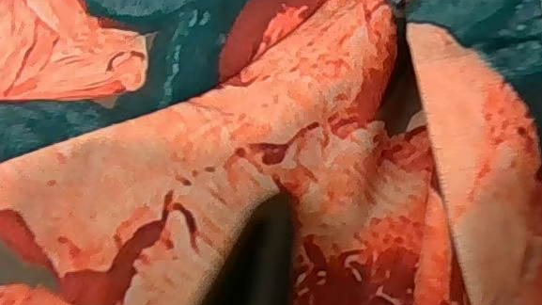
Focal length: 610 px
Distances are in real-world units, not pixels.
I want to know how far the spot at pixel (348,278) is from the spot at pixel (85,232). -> Approximately 0.055 m
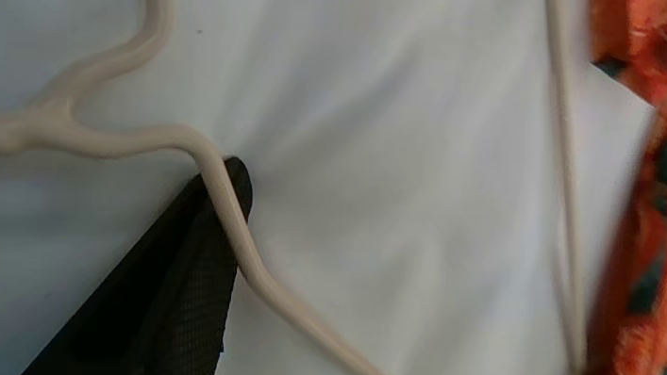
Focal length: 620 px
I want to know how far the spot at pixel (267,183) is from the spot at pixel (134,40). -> Approximately 0.033 m
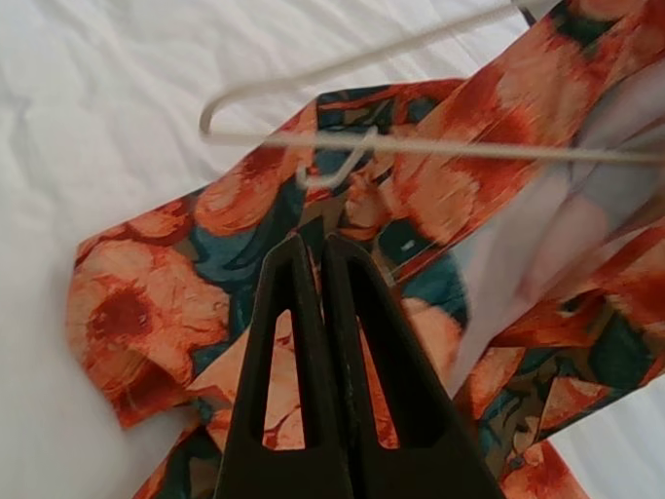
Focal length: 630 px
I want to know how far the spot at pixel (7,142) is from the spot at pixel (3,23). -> Approximately 0.113 m
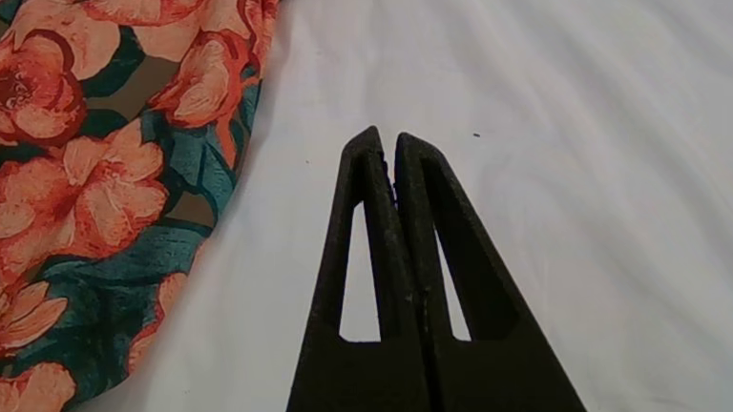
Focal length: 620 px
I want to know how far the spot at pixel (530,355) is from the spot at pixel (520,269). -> Approximately 0.222 m
